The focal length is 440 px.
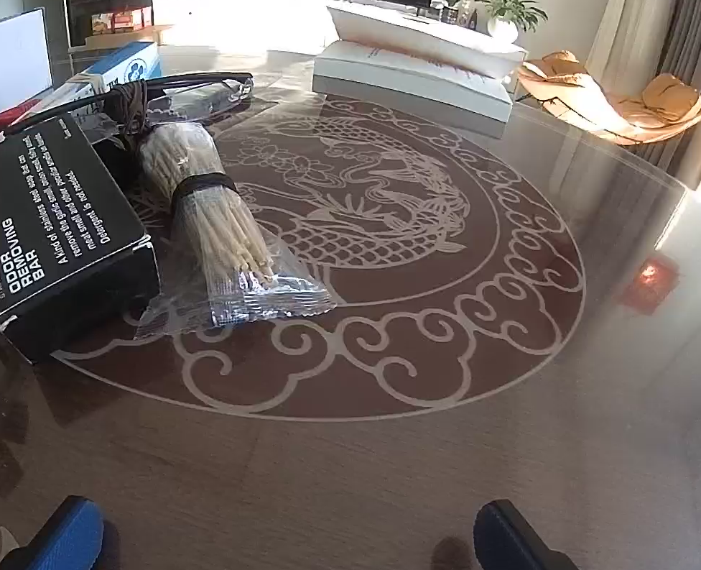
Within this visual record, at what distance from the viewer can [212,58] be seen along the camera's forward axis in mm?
483

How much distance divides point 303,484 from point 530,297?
14.7 cm

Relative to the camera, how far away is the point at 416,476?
0.127 metres

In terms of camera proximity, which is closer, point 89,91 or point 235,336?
point 235,336

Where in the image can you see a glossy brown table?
(421, 455)

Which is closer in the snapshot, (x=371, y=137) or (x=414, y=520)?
(x=414, y=520)

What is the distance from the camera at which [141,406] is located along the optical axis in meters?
0.128

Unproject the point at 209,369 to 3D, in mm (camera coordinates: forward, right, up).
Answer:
(144, -48, -28)

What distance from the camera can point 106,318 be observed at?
0.148m

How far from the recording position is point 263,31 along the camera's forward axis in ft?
8.138

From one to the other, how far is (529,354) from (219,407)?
0.420 feet

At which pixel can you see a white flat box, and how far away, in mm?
(414, 66), 449 mm

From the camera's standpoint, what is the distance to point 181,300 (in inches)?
6.50

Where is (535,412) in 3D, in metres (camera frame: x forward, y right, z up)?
(0.155, 0.073, -0.045)

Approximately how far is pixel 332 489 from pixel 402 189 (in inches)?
7.54

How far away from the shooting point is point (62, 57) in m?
2.712

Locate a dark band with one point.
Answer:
(204, 185)

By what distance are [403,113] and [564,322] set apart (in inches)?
10.16

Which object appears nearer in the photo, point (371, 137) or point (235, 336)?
point (235, 336)

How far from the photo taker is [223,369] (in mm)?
145
